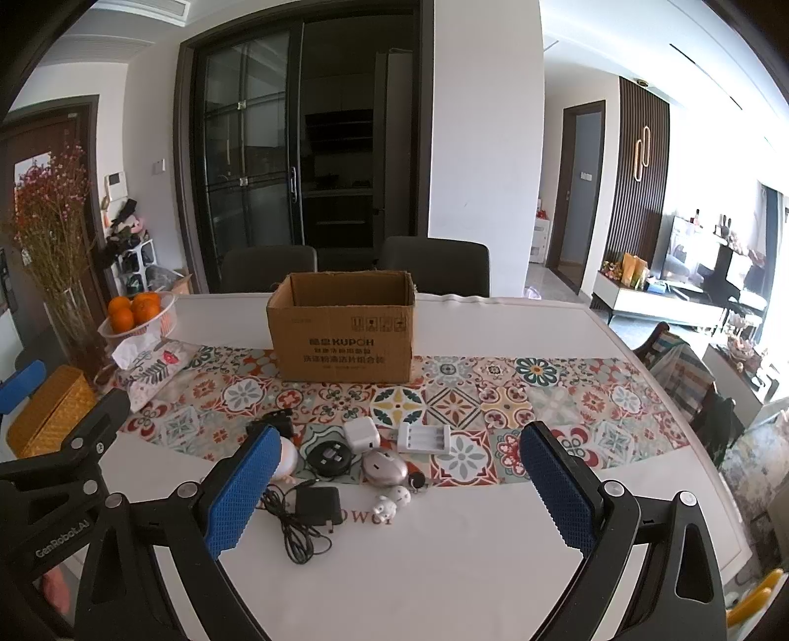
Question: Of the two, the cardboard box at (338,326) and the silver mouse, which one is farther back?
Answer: The cardboard box

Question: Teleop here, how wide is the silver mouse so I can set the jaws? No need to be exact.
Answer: 2 inches

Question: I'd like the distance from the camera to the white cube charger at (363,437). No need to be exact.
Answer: 15 inches

